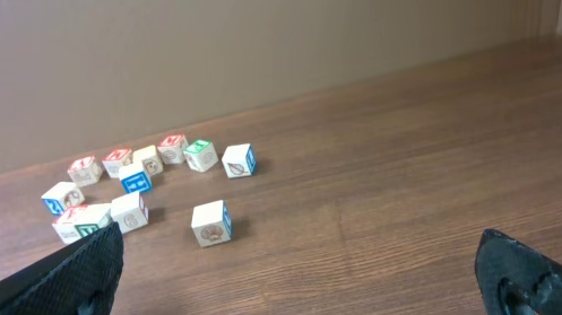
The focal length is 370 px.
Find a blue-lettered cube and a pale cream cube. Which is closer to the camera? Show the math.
Blue-lettered cube: at (239, 157), depth ≈ 44.4 cm
Pale cream cube: at (130, 215), depth ≈ 39.7 cm
Comparison: 39.7 < 44.4
Answer: pale cream cube
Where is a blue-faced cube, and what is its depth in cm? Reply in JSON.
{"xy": [62, 197], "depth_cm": 45.4}
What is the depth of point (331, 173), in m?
0.423
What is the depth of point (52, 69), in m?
0.560
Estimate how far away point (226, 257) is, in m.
0.341
